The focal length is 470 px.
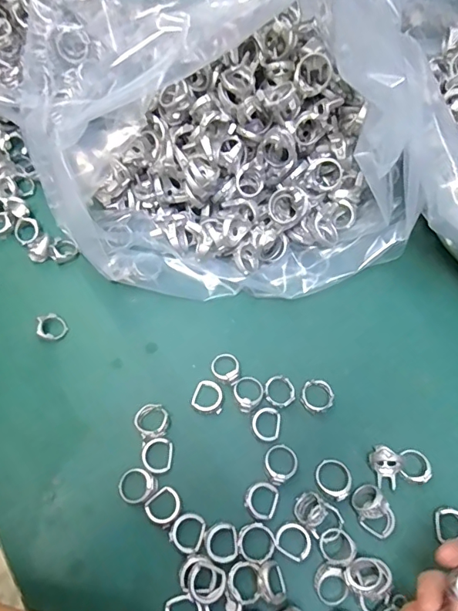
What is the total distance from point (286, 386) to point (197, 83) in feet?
0.80

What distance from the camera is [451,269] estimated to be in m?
0.40

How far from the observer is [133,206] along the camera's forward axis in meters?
0.39

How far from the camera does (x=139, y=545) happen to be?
31.5 centimetres

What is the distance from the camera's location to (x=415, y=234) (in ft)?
1.34

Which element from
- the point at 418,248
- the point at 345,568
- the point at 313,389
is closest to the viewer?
the point at 345,568

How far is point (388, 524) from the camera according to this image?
1.059 ft

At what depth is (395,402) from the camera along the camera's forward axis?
1.183ft

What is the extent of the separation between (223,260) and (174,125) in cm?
11.4

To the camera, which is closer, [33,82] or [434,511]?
[434,511]

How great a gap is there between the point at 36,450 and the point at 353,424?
0.23m

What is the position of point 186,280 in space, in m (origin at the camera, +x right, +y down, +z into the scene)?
(-0.035, -0.021, 0.387)

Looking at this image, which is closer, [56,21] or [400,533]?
[400,533]

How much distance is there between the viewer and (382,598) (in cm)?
30.7

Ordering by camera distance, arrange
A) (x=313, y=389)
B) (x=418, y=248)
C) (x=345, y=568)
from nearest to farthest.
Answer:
(x=345, y=568)
(x=313, y=389)
(x=418, y=248)

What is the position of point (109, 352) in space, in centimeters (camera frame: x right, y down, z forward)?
(-9.3, 3.7, 36.4)

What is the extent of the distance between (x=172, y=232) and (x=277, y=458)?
183 millimetres

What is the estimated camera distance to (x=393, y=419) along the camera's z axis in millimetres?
355

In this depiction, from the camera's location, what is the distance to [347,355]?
37.3cm

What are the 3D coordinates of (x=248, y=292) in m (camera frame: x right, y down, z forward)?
(0.016, -0.010, 0.383)

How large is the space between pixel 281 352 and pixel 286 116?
0.589ft

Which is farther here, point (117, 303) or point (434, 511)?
point (117, 303)

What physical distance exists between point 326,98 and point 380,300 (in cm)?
16.5
